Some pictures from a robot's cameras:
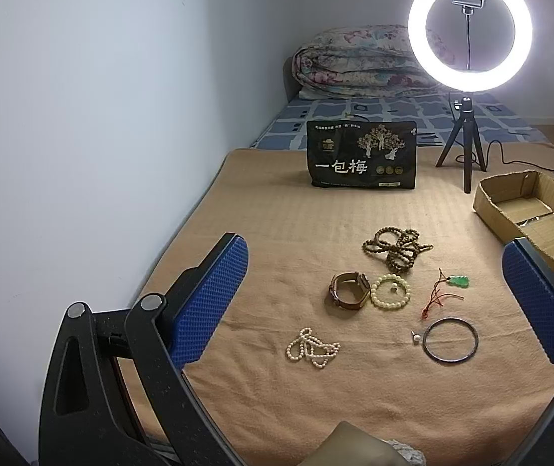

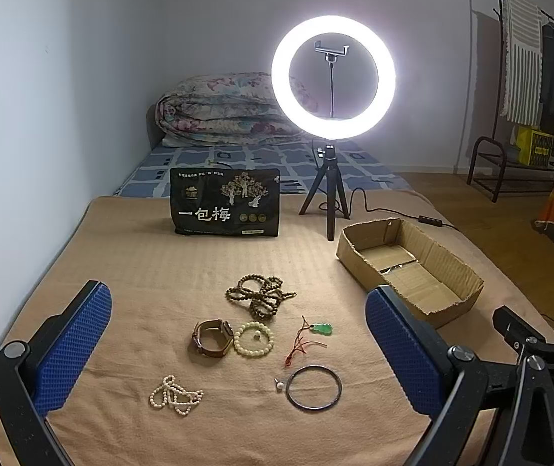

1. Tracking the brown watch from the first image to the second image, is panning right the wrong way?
Yes
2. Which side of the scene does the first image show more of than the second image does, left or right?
Left
